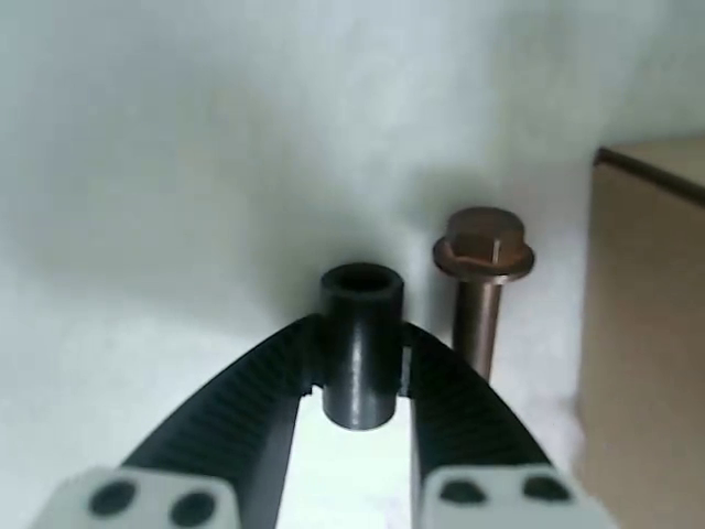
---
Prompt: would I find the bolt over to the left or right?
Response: right

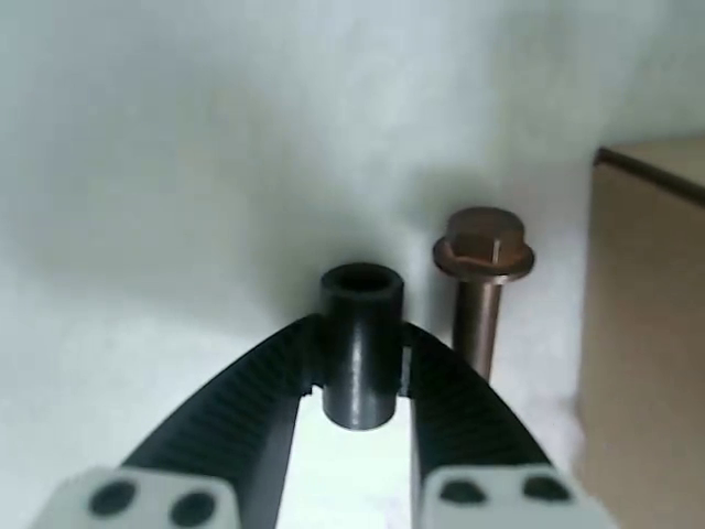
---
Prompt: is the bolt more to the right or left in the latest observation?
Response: right

